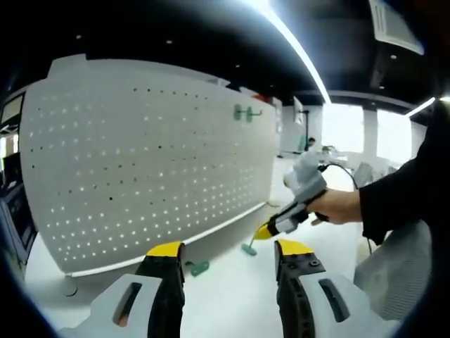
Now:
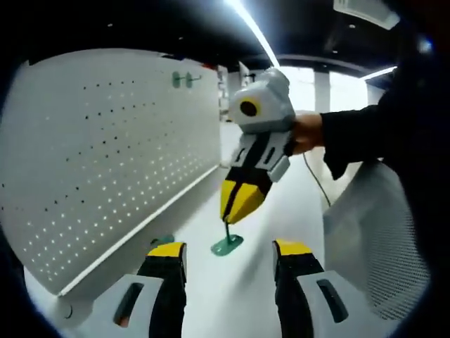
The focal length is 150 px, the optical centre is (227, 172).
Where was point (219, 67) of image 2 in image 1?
[274, 99]
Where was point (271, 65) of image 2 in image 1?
[323, 101]
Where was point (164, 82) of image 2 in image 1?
[225, 112]
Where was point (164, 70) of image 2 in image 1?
[226, 100]
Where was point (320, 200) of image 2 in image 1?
[357, 251]
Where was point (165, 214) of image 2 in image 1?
[205, 240]
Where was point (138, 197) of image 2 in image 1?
[183, 219]
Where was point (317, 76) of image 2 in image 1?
[366, 114]
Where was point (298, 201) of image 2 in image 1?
[336, 250]
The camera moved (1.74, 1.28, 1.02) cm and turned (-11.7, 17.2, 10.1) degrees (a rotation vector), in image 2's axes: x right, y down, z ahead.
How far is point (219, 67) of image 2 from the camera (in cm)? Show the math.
Same point in image 1: (274, 99)
Lens distortion: too large to triangulate
Depth by eye ≈ 376.6 cm
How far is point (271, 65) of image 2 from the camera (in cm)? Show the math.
Same point in image 1: (323, 101)
Lens distortion: too large to triangulate
Depth by eye ≈ 392.8 cm
